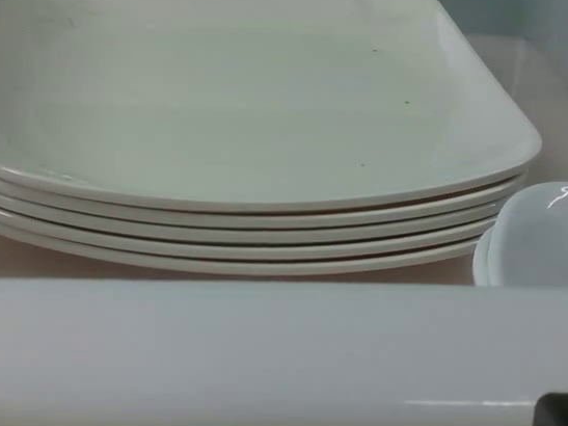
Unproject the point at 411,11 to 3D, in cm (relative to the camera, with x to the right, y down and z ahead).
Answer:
(7.0, -11.0, 51.7)

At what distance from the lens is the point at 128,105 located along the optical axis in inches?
17.05

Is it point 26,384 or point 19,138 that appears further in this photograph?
point 19,138

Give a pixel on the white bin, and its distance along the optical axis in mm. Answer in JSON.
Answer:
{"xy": [109, 375], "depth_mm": 142}

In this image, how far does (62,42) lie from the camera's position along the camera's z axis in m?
0.478

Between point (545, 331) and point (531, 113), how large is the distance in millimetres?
409

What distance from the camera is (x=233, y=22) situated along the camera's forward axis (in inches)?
20.33

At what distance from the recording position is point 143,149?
1.311 ft

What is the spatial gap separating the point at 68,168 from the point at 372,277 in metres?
0.128

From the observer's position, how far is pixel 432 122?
1.380 ft

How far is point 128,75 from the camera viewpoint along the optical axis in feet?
1.506

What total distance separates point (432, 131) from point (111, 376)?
0.291m

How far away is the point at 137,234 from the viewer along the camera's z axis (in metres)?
0.346

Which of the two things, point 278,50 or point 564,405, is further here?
point 278,50

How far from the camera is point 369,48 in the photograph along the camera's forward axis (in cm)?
49.6

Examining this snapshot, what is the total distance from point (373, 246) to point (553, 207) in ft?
0.242

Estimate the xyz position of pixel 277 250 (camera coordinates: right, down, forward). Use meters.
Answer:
(-0.002, 0.014, 0.351)

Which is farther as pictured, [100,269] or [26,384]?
[100,269]
